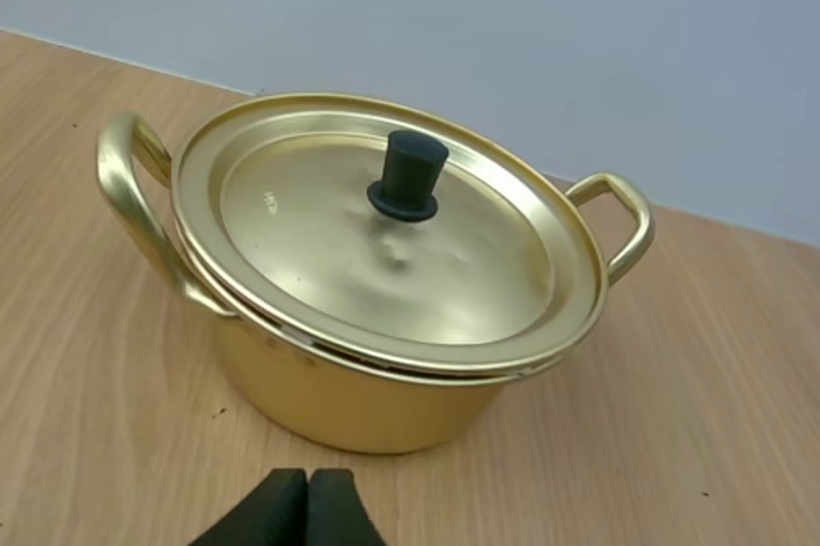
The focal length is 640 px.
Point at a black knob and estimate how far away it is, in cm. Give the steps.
Position in the image: (413, 165)
Edge pixels: (397, 219), (419, 132)
Apparent span = √((419 − 397)² + (219 − 132)²) = 90 px
Actual span ≈ 3.2 cm
Distance = focal length × actual span / apparent span = 640 × 3.2 / 90 = 22.8 cm
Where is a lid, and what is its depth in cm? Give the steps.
Position in the image: (365, 222)
Edge pixels: (182, 152), (594, 316)
Apparent span = √((594 − 182)² + (316 − 152)²) = 443 px
Actual span ≈ 16.1 cm
Distance = focal length × actual span / apparent span = 640 × 16.1 / 443 = 23.3 cm
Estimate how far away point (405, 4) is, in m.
0.392
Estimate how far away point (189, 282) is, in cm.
20.7
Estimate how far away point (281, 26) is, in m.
0.404
